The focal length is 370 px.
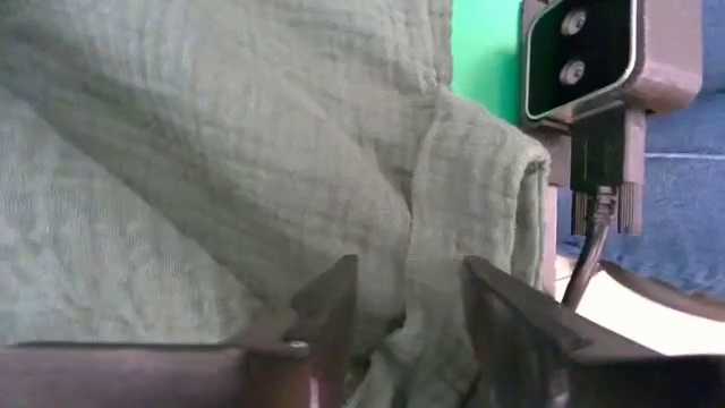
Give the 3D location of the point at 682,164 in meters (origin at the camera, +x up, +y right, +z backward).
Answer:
(0.041, 0.303, -0.347)

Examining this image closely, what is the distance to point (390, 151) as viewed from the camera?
0.121 meters

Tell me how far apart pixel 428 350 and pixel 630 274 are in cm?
43.8

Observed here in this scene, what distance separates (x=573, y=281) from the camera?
13.5 centimetres

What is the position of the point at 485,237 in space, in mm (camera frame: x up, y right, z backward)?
(-9, 35, -107)

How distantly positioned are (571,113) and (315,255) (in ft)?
0.339

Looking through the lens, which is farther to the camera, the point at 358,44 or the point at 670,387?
the point at 358,44

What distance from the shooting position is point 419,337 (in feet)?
0.360

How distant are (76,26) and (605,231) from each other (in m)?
0.167

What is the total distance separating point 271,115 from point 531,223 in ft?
0.282

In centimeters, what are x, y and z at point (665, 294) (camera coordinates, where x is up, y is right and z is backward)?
(-10.1, 35.0, -42.3)

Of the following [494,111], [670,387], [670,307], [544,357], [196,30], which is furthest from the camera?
[670,307]

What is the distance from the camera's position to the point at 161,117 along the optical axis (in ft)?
0.322

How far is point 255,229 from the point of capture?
0.357 feet

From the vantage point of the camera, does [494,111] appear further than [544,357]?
Yes

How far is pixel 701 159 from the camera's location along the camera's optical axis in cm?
34.2

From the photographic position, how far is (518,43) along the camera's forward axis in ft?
0.533

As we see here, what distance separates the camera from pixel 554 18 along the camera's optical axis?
0.136 meters

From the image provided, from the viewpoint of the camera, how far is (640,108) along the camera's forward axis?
4.57 inches

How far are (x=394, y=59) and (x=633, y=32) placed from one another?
71 millimetres

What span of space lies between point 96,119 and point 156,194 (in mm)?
25

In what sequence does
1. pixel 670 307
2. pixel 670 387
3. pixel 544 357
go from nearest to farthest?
1. pixel 670 387
2. pixel 544 357
3. pixel 670 307

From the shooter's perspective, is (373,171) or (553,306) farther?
(373,171)
